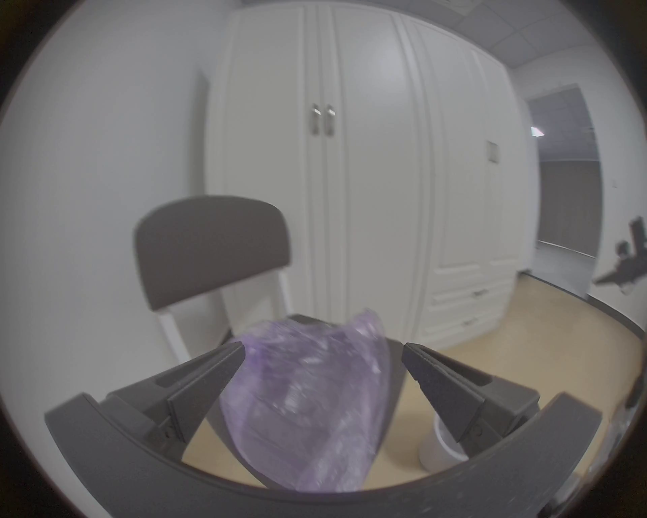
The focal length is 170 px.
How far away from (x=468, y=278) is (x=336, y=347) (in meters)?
0.759

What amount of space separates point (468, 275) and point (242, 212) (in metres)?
0.947

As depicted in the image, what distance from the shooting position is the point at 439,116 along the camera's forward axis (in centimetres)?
47.6

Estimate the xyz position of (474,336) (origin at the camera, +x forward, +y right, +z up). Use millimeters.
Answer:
(823, 945, -476)

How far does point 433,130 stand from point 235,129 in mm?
702

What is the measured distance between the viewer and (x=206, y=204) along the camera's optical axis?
1.042 feet

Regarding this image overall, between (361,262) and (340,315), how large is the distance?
0.222 metres

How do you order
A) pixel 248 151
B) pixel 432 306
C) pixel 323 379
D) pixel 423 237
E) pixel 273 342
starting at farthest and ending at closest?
pixel 432 306 → pixel 423 237 → pixel 248 151 → pixel 273 342 → pixel 323 379

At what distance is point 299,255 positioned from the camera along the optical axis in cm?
57.9

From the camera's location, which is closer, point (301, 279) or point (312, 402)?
point (312, 402)

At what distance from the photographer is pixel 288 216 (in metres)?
0.542

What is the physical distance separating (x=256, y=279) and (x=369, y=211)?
1.464ft

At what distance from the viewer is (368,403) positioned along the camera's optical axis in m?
0.203

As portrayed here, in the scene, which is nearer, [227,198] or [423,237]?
[227,198]

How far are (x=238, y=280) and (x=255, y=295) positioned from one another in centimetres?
23.7

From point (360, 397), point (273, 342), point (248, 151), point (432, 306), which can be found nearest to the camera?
point (360, 397)

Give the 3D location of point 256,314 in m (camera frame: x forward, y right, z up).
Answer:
(0.624, -0.251, -0.206)

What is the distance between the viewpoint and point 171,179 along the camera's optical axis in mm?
519

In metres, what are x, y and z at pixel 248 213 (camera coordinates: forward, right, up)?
(0.403, -0.182, 0.113)

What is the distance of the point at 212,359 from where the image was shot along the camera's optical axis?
0.212 ft

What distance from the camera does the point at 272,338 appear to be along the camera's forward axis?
1.186 ft

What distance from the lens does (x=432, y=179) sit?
54.5 cm

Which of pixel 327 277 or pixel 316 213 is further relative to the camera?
pixel 327 277
